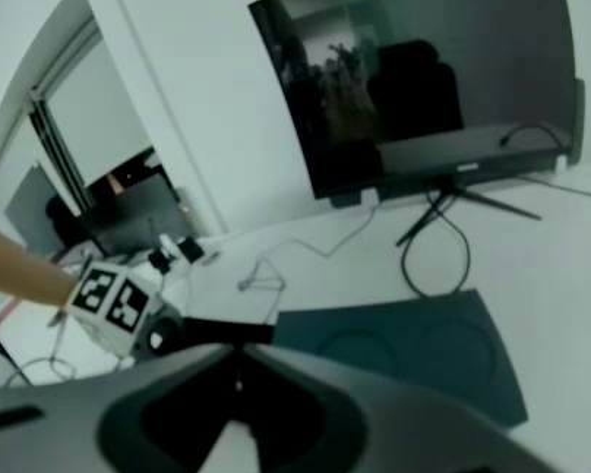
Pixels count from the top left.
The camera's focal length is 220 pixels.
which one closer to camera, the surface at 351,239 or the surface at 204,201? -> Closer: the surface at 351,239
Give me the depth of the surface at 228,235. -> Approximately 65.8 centimeters.
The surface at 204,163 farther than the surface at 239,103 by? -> by 8.6 centimeters
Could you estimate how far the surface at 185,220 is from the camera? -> Estimated at 63.2 centimeters.
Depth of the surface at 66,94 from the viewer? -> The surface at 66,94 sits about 57.7 centimeters away.
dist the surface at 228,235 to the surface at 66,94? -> Around 108.6 centimeters, point to point.
